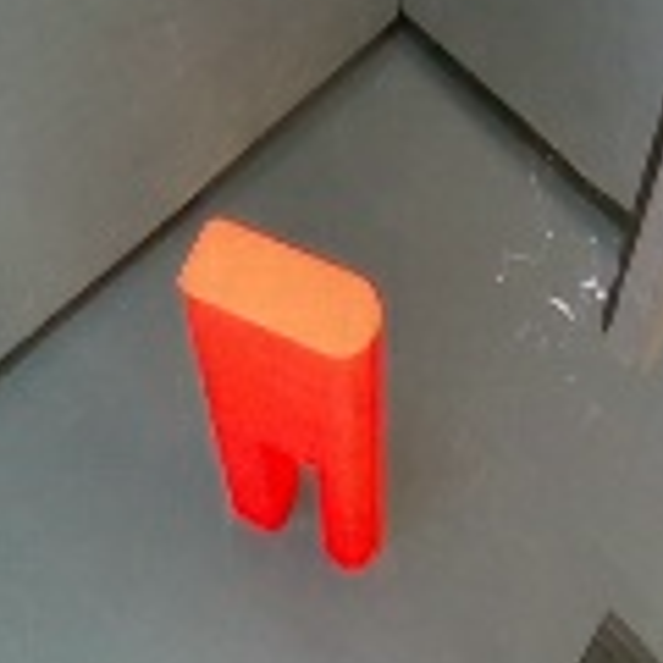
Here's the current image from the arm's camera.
- Could you estimate how far pixel (571, 85) is from the camera?
[A] 6.9 cm
[B] 35.4 cm
[C] 20.6 cm
[D] 11.9 cm
- B
- Is pixel (544, 85) nearer than 60 cm to the camera or not?
[A] No
[B] Yes
- B
- Estimate the extra distance from the camera to pixel (466, 58) compared with pixel (632, 395).
[A] 6.6 cm
[B] 4.0 cm
[C] 2.5 cm
- A
- how far behind pixel (411, 616), depth-wise, is pixel (151, 334)?
[A] 5.2 cm
[B] 3.1 cm
- A
- Could you work out the distance between pixel (411, 616) and pixel (234, 638)?
[A] 9.2 cm
[B] 5.8 cm
[C] 22.9 cm
[D] 14.5 cm
- B
- In three-dimensional space, how far apart are pixel (632, 395) and pixel (151, 334)?
[A] 12.5 cm
[B] 27.2 cm
[C] 18.4 cm
- C
- How far away does pixel (234, 638) sit from the point where this was shot?
[A] 14.0 cm
[B] 6.8 cm
[C] 28.9 cm
[D] 59.9 cm
- C
